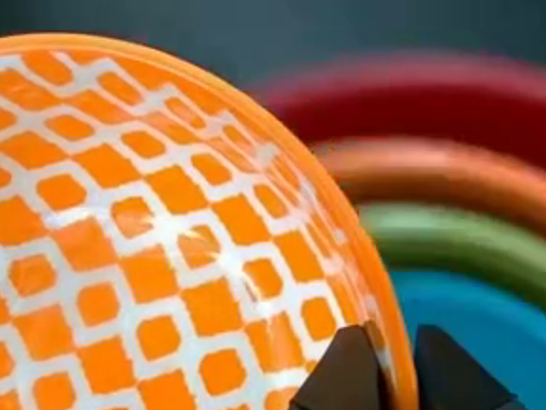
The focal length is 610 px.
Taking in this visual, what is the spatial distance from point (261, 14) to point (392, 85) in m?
0.128

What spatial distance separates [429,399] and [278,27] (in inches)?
10.73

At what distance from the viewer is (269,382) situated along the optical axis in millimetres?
134

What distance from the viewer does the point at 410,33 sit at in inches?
12.22

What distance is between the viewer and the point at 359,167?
209 millimetres

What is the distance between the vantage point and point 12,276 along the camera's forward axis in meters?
0.144

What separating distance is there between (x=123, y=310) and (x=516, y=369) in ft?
0.446

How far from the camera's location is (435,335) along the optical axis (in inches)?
3.84

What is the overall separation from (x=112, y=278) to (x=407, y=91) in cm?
12.8

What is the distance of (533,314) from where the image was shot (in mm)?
205

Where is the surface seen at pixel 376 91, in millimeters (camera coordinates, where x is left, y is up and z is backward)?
(-37, 40, -220)

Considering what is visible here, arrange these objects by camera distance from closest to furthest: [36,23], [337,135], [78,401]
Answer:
[78,401] < [337,135] < [36,23]

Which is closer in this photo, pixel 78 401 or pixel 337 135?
pixel 78 401

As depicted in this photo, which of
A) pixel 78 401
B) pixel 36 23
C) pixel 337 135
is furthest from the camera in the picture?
pixel 36 23

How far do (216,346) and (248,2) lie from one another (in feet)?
0.766

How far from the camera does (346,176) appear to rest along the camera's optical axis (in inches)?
8.25

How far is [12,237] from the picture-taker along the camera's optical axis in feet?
0.471

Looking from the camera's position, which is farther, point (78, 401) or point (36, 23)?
point (36, 23)

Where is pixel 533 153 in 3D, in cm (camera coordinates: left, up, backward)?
(-9.3, 1.8, -21.6)

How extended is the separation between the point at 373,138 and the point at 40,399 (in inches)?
5.56

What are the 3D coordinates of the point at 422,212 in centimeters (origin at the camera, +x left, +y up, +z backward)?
(-5.2, -0.3, -21.0)

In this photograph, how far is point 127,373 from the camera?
140 mm
